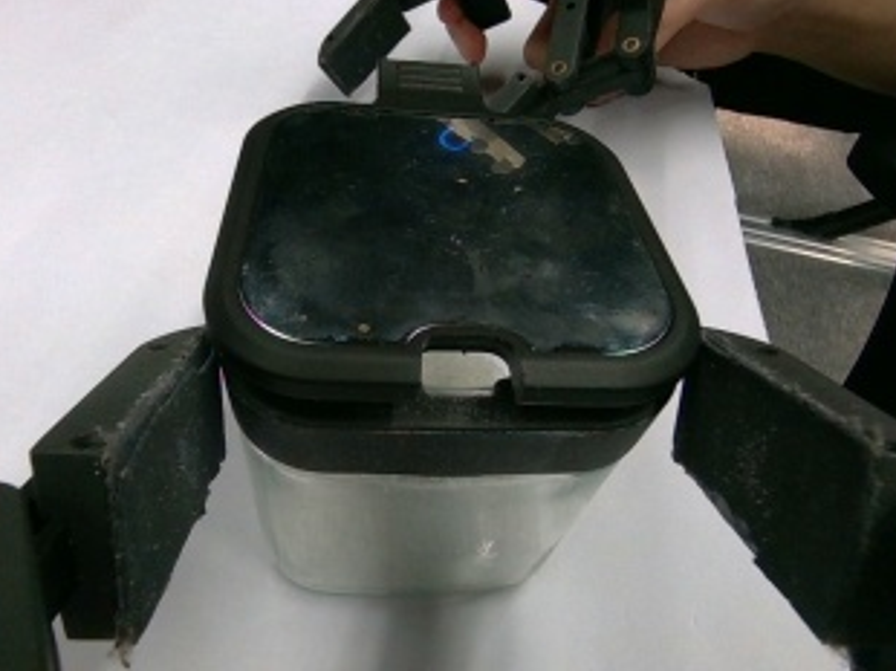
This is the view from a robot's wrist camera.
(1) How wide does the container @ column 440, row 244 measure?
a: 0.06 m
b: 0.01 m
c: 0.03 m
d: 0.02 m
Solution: a
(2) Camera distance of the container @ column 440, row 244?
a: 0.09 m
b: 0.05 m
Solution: a
